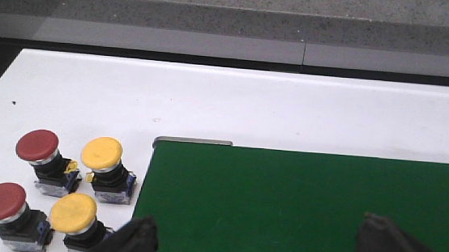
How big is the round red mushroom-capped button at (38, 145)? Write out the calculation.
Real span ≈ 3.8 cm
Opposite edges: (16, 145), (57, 145)
Apparent span = 57 - 16 = 41 px
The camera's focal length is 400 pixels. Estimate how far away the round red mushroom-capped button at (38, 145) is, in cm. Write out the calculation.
Distance = focal length * real span / apparent span = 400 * 3.8 / 41 = 37.1 cm
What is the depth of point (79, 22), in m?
0.55
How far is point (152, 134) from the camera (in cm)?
49.4
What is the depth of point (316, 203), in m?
0.36
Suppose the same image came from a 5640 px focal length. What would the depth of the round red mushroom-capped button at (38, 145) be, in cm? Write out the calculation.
Distance = focal length * real span / apparent span = 5640 * 3.8 / 41 = 522.7 cm
